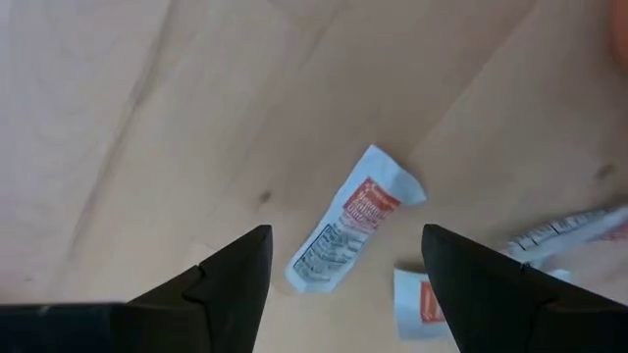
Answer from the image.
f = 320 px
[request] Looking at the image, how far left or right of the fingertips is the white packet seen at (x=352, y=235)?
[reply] 0.004 m right
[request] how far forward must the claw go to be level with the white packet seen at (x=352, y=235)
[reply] about 0.016 m
